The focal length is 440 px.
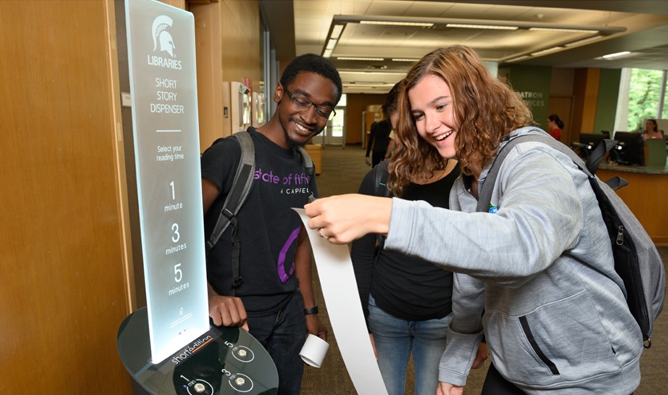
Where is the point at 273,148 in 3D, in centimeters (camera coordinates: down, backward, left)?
(-16, -142, 20)

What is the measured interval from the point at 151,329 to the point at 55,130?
523mm

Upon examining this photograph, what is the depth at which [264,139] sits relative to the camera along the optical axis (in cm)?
142

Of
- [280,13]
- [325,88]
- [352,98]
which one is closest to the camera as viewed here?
[325,88]

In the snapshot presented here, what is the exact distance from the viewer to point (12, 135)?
2.68 ft

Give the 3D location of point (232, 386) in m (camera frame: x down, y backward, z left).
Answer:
(0.32, -0.74, 0.17)

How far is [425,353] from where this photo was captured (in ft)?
5.28

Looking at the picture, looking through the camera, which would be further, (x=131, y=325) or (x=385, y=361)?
(x=385, y=361)

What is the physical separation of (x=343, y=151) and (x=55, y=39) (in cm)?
2086

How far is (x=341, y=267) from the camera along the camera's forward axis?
0.77 m

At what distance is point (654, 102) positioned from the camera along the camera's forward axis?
15.4 meters

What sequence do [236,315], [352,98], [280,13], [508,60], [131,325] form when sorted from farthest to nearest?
[352,98], [508,60], [280,13], [236,315], [131,325]

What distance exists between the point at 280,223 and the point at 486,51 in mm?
13078

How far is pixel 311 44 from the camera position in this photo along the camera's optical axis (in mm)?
12969

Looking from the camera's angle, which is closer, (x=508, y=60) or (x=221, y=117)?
(x=221, y=117)

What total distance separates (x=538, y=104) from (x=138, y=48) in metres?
15.7

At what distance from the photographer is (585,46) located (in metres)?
11.0

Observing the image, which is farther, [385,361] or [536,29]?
[536,29]

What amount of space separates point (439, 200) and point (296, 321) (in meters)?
0.66

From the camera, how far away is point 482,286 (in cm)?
128

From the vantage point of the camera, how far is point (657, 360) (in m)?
2.90

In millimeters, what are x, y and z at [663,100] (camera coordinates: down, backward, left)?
(-3342, -15101, -11390)

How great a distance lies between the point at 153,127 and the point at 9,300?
0.45 m
